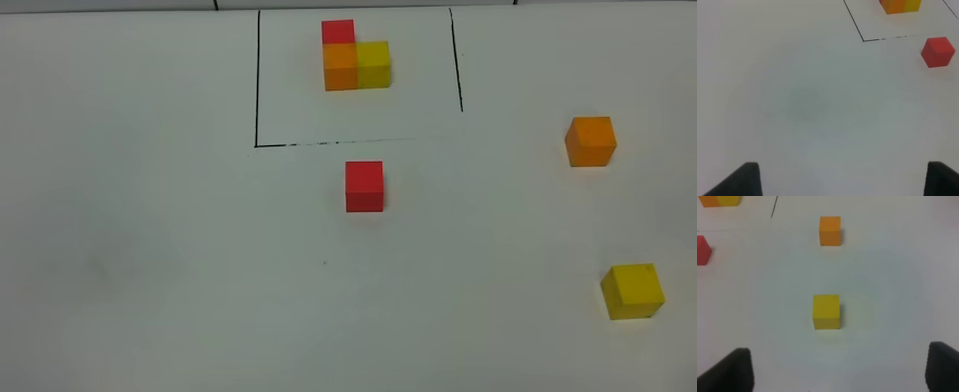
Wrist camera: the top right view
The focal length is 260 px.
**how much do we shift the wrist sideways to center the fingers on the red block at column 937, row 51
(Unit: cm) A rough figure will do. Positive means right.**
18

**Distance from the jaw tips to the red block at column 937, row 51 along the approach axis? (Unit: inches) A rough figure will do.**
15

